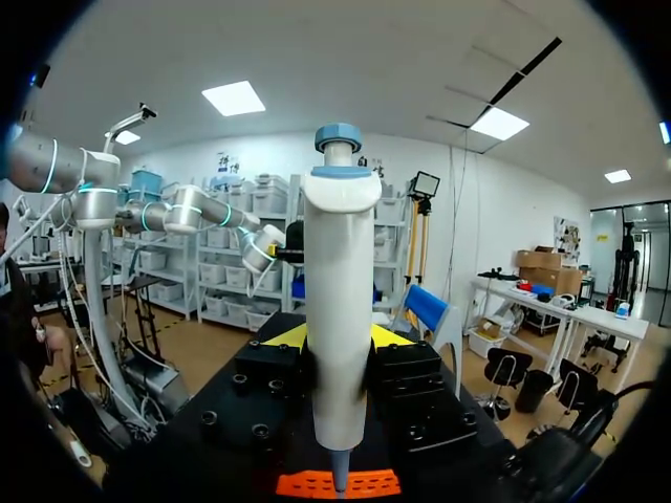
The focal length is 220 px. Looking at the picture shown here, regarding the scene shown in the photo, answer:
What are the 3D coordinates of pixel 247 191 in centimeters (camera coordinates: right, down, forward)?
(-102.2, -59.6, 225.9)

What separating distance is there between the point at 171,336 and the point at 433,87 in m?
3.673

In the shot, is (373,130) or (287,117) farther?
(373,130)

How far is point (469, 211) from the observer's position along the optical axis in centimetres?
271.1

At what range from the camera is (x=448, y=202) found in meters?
2.706

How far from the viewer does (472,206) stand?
271.1 centimetres

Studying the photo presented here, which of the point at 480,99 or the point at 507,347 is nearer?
the point at 480,99

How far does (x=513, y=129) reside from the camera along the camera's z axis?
1.780 m

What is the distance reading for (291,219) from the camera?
7.240ft

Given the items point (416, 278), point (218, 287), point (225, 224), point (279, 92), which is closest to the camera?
point (225, 224)

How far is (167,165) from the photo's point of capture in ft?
9.138

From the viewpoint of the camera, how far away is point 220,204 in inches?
32.97

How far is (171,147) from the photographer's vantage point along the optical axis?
279.0cm

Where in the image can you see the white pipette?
[341, 263]

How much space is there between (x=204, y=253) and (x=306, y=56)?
8.772 feet

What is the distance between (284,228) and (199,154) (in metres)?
1.988

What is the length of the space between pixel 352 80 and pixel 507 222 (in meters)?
2.947

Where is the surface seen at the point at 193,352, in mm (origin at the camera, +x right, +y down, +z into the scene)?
(-1393, 1024, 1578)
